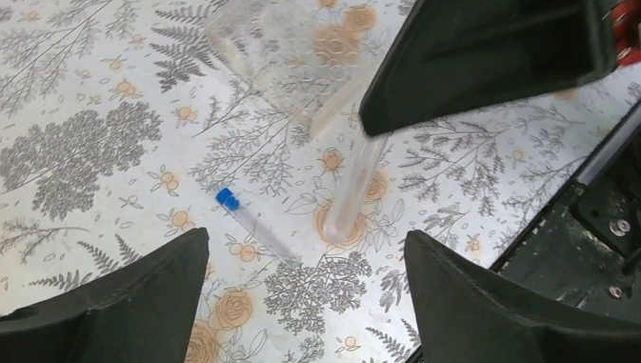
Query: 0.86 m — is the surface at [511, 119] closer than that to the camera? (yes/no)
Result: Yes
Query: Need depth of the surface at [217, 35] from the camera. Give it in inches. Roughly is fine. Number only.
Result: 15
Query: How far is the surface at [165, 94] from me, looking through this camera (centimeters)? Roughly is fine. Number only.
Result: 36
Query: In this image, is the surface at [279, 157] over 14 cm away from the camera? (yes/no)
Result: Yes
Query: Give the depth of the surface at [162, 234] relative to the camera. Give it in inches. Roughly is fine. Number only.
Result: 12
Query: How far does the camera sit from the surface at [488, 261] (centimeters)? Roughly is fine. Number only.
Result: 33
